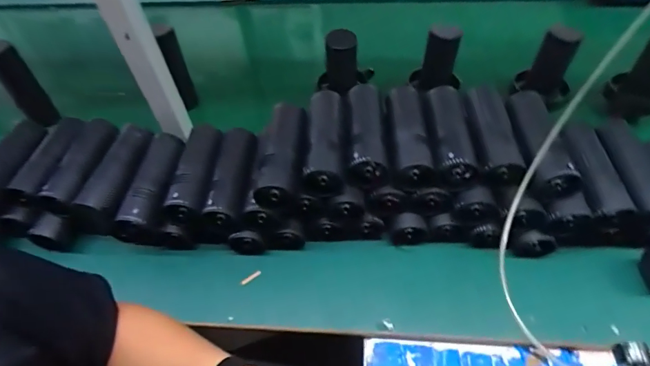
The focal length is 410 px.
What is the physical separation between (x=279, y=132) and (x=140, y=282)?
29.6 cm

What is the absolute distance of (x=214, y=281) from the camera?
1.943 feet

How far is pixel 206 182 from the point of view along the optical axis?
0.58m

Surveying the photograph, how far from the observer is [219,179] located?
57.7 centimetres

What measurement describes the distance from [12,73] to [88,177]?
0.33 m

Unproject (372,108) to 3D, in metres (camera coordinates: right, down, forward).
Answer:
(0.069, -0.106, 0.582)

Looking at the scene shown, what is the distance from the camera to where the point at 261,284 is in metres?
0.59

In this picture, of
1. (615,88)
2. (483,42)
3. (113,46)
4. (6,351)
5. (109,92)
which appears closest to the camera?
(6,351)

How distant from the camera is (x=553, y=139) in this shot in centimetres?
51.3

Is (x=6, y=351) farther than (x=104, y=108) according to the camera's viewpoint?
No

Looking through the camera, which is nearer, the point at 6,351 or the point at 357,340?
the point at 6,351

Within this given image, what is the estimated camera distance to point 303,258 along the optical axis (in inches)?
24.15

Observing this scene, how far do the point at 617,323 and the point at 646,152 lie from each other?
0.26m

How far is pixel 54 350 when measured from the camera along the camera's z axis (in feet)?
0.97

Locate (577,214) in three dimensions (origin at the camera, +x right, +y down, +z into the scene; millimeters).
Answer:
(327, 41, 527)

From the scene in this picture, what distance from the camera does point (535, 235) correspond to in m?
0.55

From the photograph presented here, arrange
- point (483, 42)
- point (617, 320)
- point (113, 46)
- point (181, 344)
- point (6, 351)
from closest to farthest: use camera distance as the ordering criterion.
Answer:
point (6, 351) → point (181, 344) → point (617, 320) → point (483, 42) → point (113, 46)

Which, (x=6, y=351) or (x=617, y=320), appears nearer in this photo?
(x=6, y=351)

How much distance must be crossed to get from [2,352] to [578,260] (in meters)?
0.66

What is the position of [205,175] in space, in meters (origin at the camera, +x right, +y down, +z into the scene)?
(-0.172, -0.010, 0.586)

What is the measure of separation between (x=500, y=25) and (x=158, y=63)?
31.53 inches

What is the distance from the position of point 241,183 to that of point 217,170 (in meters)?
0.04

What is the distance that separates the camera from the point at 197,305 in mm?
571
